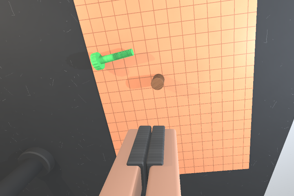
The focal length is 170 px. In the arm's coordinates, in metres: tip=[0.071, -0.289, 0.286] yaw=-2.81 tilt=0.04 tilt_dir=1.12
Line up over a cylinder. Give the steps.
Cylinder: at (157, 81)
Going straight down, the gripper lands at: (168, 61)
Error right in the picture ~ -0.021 m
Error up in the picture ~ -0.039 m
Picture right, in the arm's axes = (cos(yaw), sin(yaw)) = (cos(-2.81), sin(-2.81)) = (-0.946, -0.326)
Picture up, in the arm's axes = (-sin(yaw), cos(yaw)) = (0.326, -0.946)
Move = error right * picture right + error up * picture up = -0.021 * (-0.946, -0.326) + (-0.039) * (0.326, -0.946) = (0.007, 0.044) m
Target = tip + move = (0.071, -0.289) + (0.007, 0.044) = (0.078, -0.245) m
Distance to move = sqrt(0.007**2 + 0.044**2) = 0.045 m
Lined up to begin with (within 0.02 m)? 0.045 >= 0.02, so no
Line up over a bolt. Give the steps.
Bolt: at (100, 60)
Going straight down, the gripper lands at: (168, 61)
Error right in the picture ~ -0.145 m
Error up in the picture ~ 0.005 m
Picture right, in the arm's axes = (cos(yaw), sin(yaw)) = (cos(-2.81), sin(-2.81)) = (-0.946, -0.326)
Picture up, in the arm's axes = (-sin(yaw), cos(yaw)) = (0.326, -0.946)
Move = error right * picture right + error up * picture up = -0.145 * (-0.946, -0.326) + 0.005 * (0.326, -0.946) = (0.139, 0.043) m
Target = tip + move = (0.071, -0.289) + (0.139, 0.043) = (0.210, -0.246) m
Distance to move = sqrt(0.139**2 + 0.043**2) = 0.145 m
Lined up to begin with (within 0.02 m)? 0.145 >= 0.02, so no
